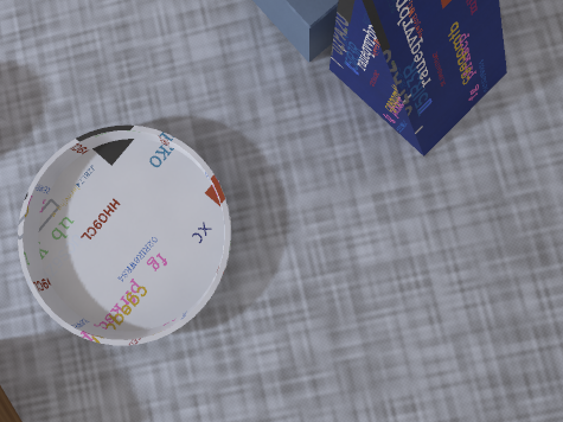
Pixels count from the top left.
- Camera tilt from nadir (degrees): 3°
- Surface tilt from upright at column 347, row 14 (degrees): 0°
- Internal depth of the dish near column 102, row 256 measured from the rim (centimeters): 1.1cm
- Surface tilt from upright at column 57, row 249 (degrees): 90°
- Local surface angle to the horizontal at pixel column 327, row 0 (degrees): 1°
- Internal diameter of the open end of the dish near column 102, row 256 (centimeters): 8.1cm
